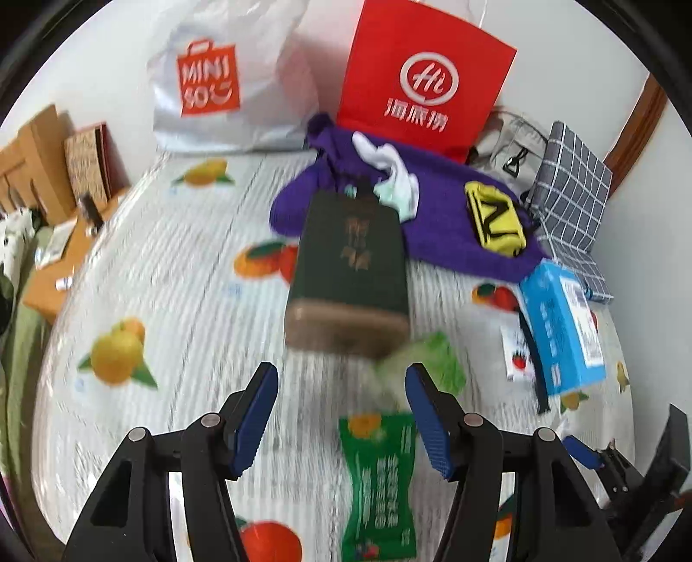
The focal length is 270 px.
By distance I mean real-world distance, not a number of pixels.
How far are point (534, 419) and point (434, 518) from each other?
5.87 inches

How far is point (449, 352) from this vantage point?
0.655 feet

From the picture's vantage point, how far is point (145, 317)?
0.603 feet

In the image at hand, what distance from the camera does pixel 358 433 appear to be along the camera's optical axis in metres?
0.160

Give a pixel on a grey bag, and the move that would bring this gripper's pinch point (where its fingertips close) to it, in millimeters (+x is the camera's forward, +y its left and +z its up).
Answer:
(506, 143), offset (209, -289, 310)

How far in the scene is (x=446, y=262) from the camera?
0.265 meters

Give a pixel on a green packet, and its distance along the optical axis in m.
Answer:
(381, 480), 0.149 m

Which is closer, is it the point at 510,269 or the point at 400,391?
the point at 400,391

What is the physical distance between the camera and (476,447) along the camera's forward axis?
0.061 meters

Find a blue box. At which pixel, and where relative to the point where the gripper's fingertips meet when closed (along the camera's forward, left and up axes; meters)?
[562, 329], offset (0.084, -0.240, 0.003)

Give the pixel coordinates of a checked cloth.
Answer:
(571, 190)

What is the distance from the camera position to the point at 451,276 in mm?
276

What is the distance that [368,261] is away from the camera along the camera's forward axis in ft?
0.586

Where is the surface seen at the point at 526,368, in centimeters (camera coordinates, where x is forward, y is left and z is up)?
(22.7, -19.7, -7.3)

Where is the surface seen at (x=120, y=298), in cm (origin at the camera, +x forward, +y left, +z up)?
(18.4, 20.6, 0.1)

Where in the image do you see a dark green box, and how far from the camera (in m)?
(350, 268), 0.172 m

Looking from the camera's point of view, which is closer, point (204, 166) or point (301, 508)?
point (301, 508)

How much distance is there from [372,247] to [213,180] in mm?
233

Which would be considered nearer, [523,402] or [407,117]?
[523,402]

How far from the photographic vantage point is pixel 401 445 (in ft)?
0.526

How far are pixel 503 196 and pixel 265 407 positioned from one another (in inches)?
14.80

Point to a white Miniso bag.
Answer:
(225,78)

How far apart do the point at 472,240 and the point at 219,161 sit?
35.2 cm
